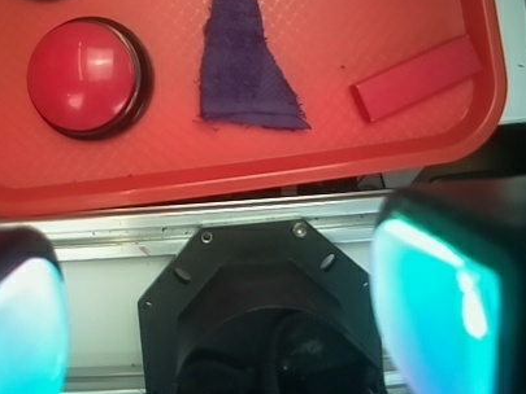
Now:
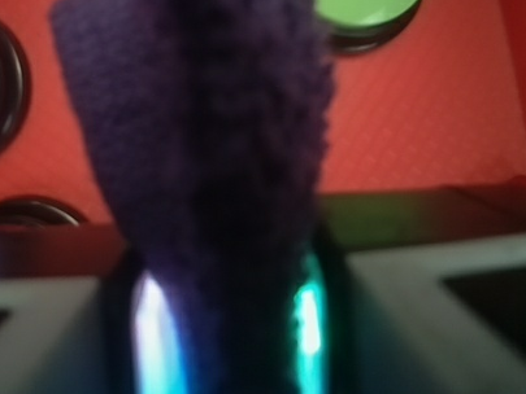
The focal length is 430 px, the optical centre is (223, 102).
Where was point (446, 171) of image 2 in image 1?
[399, 28]
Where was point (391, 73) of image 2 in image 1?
out of view
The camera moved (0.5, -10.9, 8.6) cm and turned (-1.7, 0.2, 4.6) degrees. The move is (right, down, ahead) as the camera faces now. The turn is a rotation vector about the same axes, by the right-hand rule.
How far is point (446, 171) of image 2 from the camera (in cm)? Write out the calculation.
Same point in image 1: (399, 28)
Lens distortion: small
Corrected for the turn = (399, 28) rotated by (1.7, -0.2, -4.6) degrees = (391, 1)
Parallax in y = 1 − 171 = -170 px
Pixels from centre = 1 − 102 = -101 px
Depth = (focal length × move down − pixels from centre × move ahead) / parallax = (430 × (-10.9) − (-101) × 8.6) / (-170) = (-4687 − (-868.6)) / (-170) = -3818.4 / (-170) = 22.5 cm
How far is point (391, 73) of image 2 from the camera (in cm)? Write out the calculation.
Same point in image 1: out of view, so can't triangulate
Depth ≈ 22.2 cm
